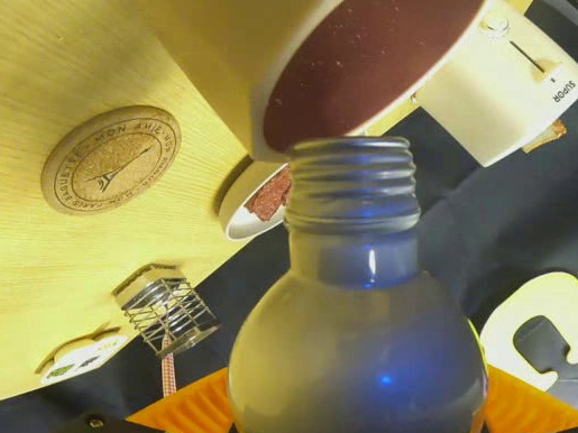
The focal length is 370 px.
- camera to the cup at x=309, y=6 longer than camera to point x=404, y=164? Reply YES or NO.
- NO
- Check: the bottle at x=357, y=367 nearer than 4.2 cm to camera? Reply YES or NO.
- NO
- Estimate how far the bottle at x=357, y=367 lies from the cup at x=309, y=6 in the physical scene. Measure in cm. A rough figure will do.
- 7 cm
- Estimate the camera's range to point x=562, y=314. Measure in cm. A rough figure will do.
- 59 cm
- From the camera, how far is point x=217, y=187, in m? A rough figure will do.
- 0.35 m
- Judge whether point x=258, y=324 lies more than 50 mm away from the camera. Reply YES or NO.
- YES
